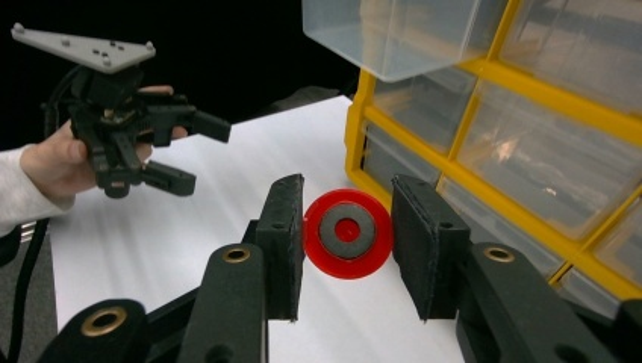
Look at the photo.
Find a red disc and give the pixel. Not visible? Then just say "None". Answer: column 345, row 233
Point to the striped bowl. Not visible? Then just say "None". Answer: None
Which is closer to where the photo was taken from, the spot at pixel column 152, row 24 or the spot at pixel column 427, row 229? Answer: the spot at pixel column 427, row 229
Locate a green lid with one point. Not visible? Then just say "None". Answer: None
